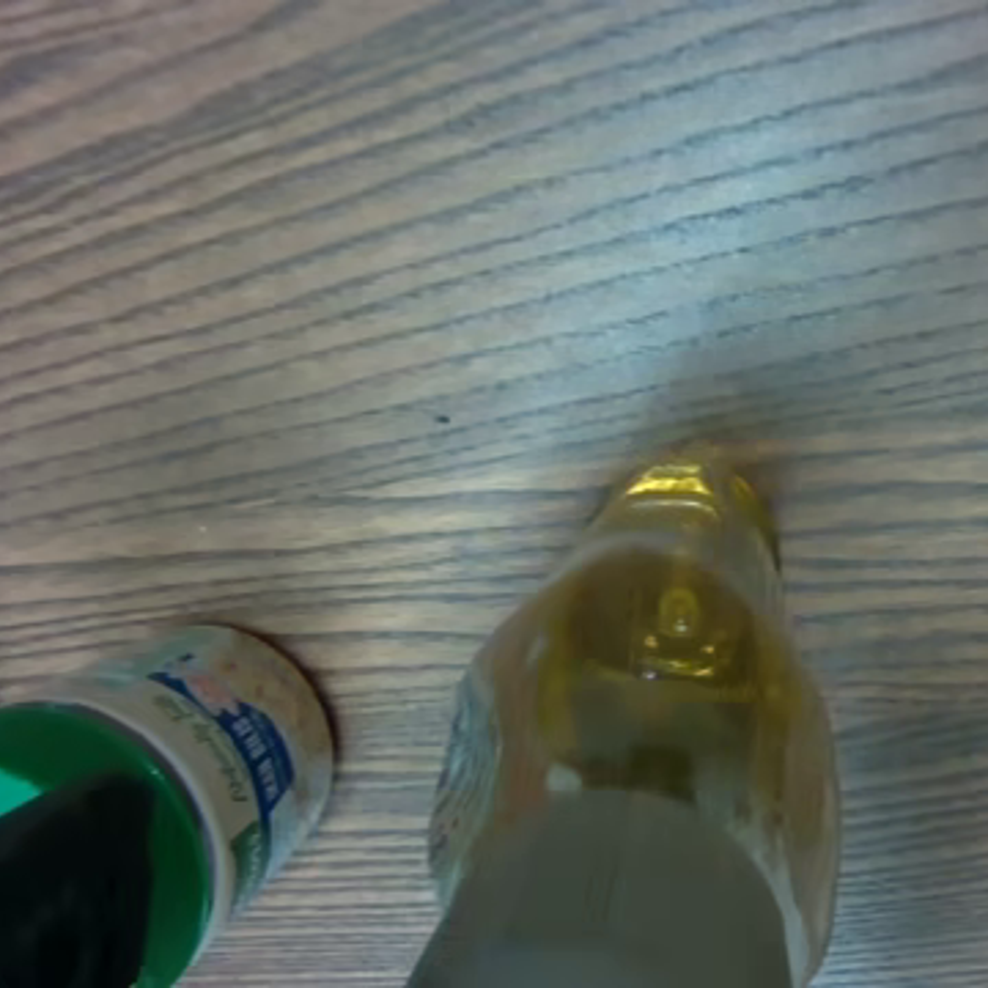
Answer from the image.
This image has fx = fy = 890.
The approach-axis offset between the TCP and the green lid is 52 millimetres.
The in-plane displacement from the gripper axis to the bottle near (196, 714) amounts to 89 millimetres left and 50 millimetres down.
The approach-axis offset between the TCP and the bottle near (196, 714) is 77 millimetres.
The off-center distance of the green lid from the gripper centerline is 105 millimetres left.
